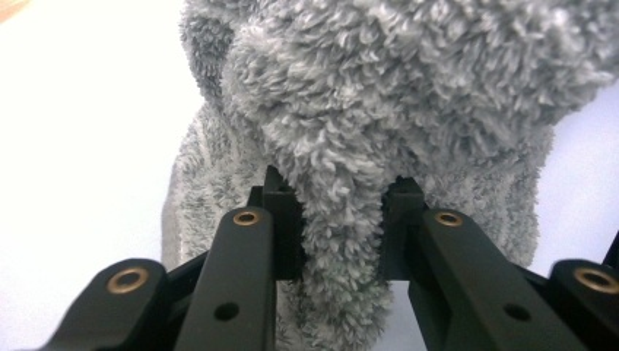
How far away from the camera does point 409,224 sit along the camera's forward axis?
0.085 metres

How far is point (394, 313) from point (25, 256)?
0.765 feet

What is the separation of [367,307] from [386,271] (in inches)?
0.48

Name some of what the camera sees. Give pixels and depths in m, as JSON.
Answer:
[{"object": "fluffy grey cloth", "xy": [380, 95], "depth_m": 0.080}]

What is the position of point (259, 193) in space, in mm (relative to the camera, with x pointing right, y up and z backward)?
(-15, -5, -96)

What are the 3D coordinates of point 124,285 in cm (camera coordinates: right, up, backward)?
(-3.6, -2.1, -6.1)

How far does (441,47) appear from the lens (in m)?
0.072

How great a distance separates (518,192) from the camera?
0.375 feet

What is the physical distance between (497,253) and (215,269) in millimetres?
58

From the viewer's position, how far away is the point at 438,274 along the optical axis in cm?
6.7

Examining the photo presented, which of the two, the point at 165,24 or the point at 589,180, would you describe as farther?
the point at 165,24

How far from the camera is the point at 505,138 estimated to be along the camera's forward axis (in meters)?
0.082

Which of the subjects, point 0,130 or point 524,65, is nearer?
point 524,65

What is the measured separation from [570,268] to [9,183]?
1.038 ft

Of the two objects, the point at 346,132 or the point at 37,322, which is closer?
the point at 346,132

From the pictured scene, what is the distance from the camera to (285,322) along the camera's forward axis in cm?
9.8

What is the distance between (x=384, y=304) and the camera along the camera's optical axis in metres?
0.092

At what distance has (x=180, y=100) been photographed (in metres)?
0.250
